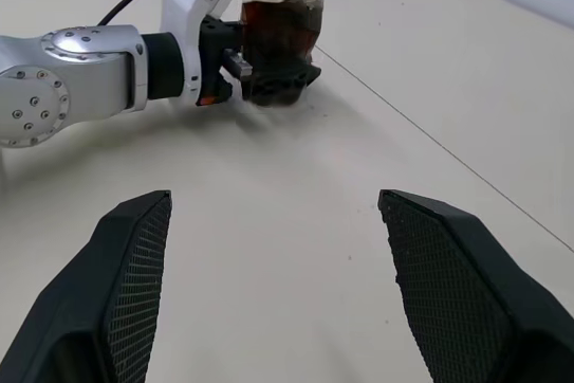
Can the hand, opened 9 cm, get around the dark drink? Return a boolean. -> True
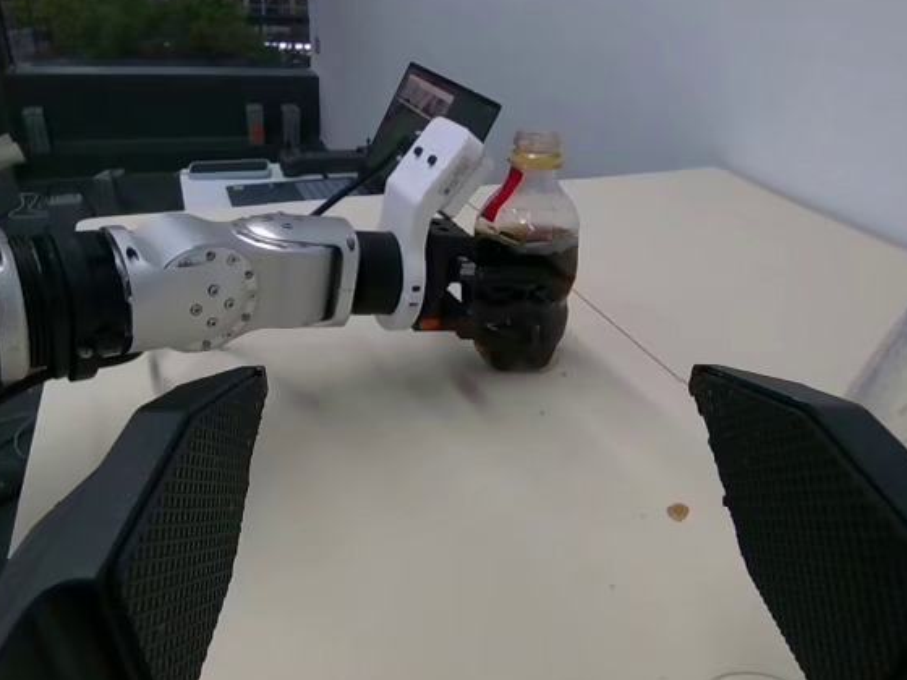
Can the hand, opened 2.6 cm, get around the bottle seen at (528, 227)? Return a boolean. -> False
